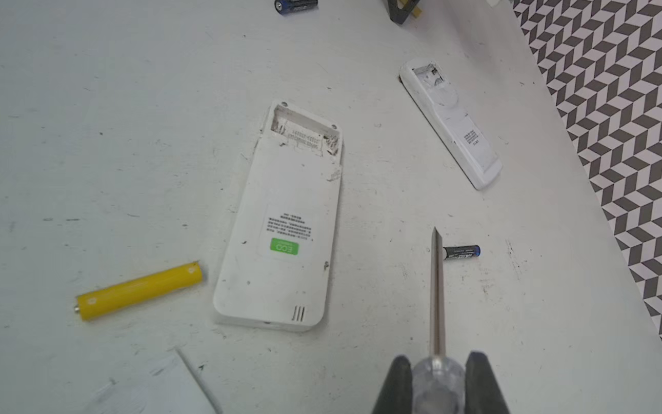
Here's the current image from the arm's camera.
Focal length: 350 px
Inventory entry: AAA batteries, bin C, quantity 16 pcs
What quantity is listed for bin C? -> The listed quantity for bin C is 16 pcs.
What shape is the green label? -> A small rectangle.
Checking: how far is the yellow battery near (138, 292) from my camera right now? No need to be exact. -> 0.19 metres
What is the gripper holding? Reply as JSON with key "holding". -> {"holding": "a screwdriver-like tool with a pointed metal shaft"}
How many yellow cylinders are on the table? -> There is one yellow cylinder on the table.
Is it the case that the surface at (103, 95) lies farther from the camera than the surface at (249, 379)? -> yes
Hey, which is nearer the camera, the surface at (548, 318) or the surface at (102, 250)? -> the surface at (102, 250)
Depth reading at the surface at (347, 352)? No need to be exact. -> 0.22 metres
